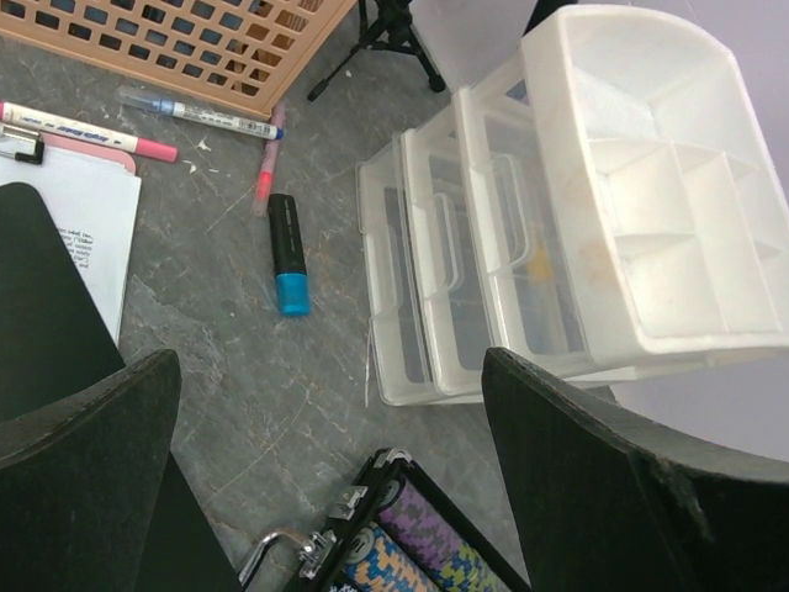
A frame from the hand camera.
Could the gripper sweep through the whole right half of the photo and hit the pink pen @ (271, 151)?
No
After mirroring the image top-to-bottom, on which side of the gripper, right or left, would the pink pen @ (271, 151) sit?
Left
